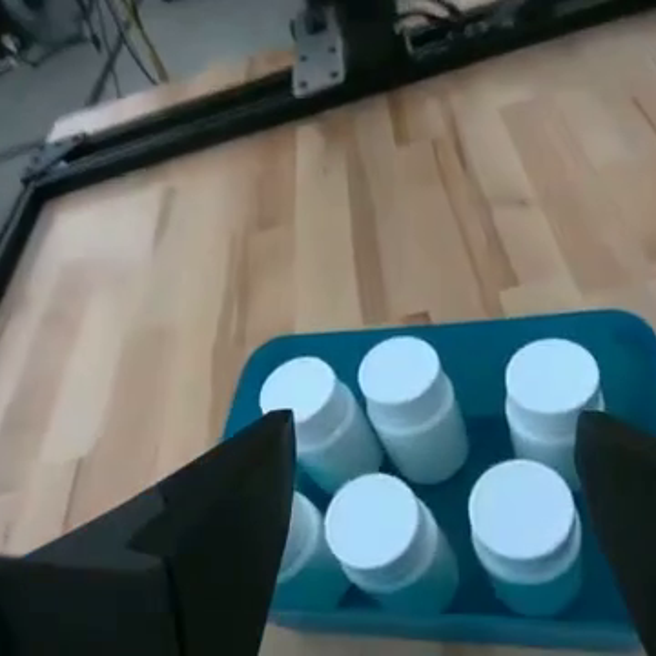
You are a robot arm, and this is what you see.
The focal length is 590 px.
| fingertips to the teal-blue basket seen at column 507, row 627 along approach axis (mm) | 71 |
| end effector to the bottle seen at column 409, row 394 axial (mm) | 134 |
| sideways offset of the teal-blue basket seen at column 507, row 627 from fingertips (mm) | 35 right |
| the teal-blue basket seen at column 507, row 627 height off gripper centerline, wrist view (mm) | 121 down |
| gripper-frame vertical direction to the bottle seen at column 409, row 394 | down |
